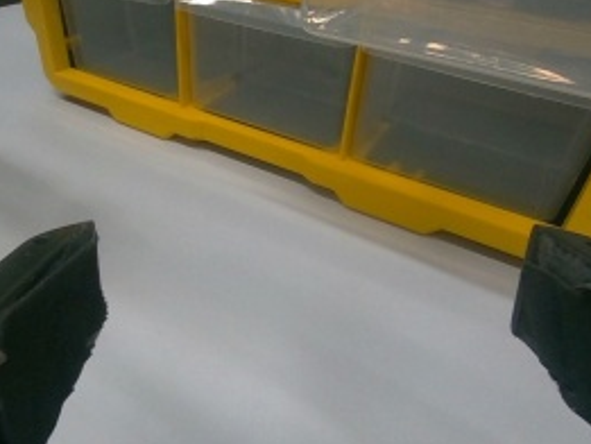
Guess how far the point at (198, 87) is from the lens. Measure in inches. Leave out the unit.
12.9
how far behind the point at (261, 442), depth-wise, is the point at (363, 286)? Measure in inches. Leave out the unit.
2.8
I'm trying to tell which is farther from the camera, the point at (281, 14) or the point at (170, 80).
point at (170, 80)
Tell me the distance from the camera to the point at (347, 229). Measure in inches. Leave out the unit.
11.1
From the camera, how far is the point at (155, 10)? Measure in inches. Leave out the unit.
12.1
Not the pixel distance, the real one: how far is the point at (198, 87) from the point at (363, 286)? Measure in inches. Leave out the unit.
6.9
